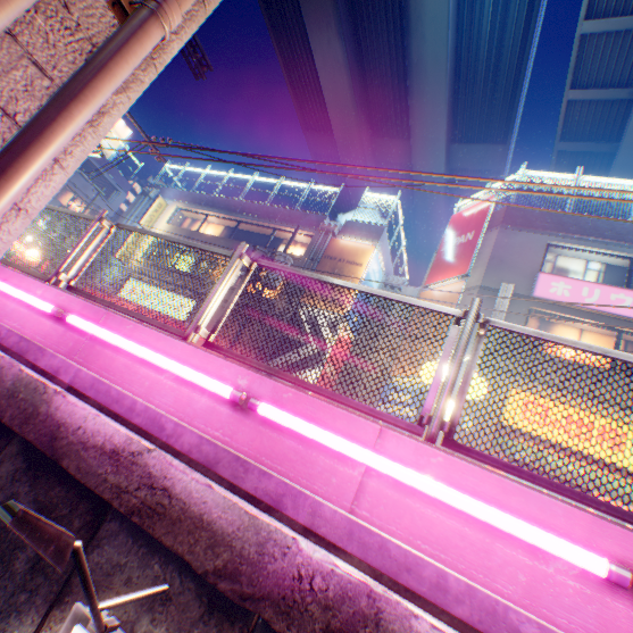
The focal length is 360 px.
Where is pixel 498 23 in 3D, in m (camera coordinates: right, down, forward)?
(10.46, -16.85, 21.00)

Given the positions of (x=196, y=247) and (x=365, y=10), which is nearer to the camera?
(x=196, y=247)

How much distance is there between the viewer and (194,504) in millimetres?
2087

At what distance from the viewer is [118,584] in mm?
2162

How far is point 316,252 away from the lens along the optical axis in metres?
20.5

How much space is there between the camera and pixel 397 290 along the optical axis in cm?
2173

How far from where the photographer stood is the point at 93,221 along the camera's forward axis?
17.9ft

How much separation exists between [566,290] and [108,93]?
14.7m

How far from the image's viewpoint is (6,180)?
203 centimetres

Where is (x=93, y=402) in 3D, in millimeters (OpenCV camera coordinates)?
(-1658, 644, 2704)

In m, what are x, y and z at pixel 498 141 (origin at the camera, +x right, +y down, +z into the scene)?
(13.60, -13.07, 27.25)

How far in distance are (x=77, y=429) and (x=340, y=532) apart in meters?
1.95

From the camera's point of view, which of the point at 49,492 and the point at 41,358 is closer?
the point at 49,492

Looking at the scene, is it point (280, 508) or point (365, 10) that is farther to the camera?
point (365, 10)

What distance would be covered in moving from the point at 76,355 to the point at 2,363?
600mm

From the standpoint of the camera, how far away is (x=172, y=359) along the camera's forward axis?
3258 mm

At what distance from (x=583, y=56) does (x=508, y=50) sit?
4.12 metres

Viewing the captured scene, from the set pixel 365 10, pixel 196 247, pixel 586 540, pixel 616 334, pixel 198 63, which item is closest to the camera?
pixel 586 540

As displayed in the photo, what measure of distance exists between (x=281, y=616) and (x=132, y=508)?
3.53 ft

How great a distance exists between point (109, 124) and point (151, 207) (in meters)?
25.0

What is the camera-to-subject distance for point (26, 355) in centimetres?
310

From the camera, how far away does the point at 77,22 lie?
7.97ft

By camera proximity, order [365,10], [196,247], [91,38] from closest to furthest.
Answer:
[91,38] < [196,247] < [365,10]
